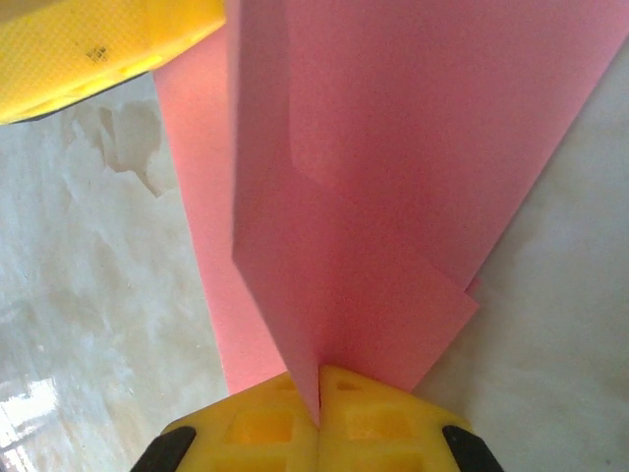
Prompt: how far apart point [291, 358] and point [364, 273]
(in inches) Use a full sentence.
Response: Between point [291, 358] and point [364, 273], the distance is 1.1 inches.

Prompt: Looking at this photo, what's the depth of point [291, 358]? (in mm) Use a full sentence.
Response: The depth of point [291, 358] is 93 millimeters.

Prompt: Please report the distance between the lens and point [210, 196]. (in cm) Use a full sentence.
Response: Looking through the camera, point [210, 196] is about 11.0 centimeters away.

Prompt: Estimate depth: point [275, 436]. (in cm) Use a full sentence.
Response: In this image, the depth of point [275, 436] is roughly 7.1 centimeters.

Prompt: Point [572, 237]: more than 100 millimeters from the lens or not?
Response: no

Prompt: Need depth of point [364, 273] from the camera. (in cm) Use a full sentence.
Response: Measured from the camera, point [364, 273] is 8.6 centimeters away.

